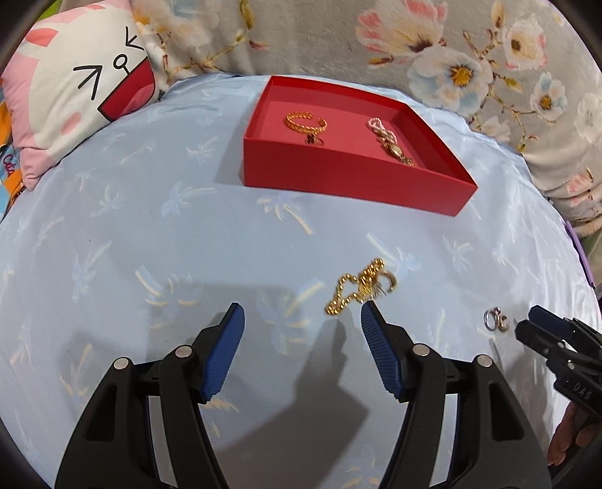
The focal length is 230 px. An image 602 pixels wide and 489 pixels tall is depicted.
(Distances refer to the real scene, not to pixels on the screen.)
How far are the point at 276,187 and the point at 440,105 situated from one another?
20.34 inches

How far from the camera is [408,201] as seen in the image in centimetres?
21.2

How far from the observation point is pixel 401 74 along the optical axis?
0.374 meters

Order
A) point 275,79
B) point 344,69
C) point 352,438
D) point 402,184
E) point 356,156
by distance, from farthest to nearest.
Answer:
point 344,69, point 275,79, point 402,184, point 356,156, point 352,438

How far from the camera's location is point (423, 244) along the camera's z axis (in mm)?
190

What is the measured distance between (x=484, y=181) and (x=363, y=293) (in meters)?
0.352

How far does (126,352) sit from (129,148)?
25.3 cm

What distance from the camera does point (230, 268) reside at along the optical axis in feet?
0.482

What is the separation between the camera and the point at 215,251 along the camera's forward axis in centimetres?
15.2

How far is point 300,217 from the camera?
7.27 inches

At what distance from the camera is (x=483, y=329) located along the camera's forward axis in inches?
5.61

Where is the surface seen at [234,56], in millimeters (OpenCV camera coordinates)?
(-140, -398, 356)

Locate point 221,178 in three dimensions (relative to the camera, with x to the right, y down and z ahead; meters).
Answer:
(-0.074, -0.061, 0.201)

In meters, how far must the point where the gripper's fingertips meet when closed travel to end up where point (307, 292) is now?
0.016

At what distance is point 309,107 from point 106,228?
0.338 m

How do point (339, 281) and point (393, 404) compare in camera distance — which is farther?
point (339, 281)

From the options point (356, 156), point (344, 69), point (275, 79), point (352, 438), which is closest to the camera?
point (352, 438)

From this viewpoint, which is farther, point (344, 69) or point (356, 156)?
point (344, 69)

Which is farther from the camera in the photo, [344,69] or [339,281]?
[344,69]

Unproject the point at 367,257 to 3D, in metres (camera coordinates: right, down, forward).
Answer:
(0.050, 0.010, 0.171)

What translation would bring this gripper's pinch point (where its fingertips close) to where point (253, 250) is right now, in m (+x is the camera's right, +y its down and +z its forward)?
(-0.033, -0.030, 0.028)

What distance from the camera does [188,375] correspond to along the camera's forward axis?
62 mm

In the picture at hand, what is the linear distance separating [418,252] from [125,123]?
456mm

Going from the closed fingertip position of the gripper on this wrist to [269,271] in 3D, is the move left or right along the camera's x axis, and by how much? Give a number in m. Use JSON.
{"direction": "left", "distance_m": 0.020}

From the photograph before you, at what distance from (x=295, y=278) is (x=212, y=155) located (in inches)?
6.46

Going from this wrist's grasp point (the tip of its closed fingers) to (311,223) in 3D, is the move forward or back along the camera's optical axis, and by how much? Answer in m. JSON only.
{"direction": "forward", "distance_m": 0.052}

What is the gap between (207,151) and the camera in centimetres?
22.7
